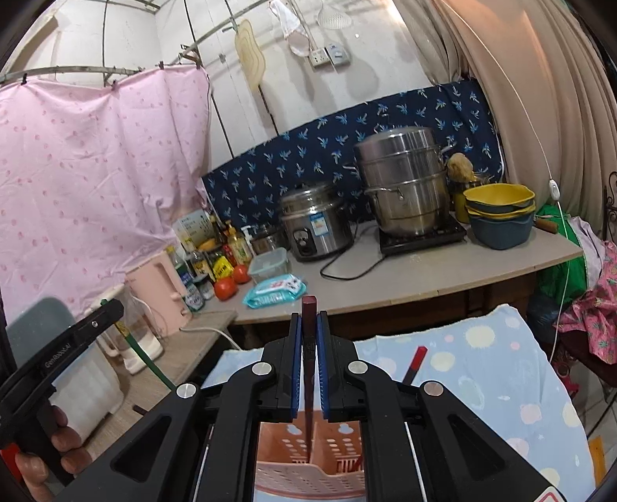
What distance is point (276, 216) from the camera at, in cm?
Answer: Maybe 122.6 centimeters.
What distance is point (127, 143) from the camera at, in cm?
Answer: Maybe 78.2 centimeters.
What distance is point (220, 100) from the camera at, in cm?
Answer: Maybe 111.2 centimeters.
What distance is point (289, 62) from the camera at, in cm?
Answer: Maybe 96.1 centimeters.
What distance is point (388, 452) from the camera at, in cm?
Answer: Maybe 4.0 centimeters.
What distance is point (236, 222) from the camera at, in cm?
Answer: Maybe 128.7 centimeters.
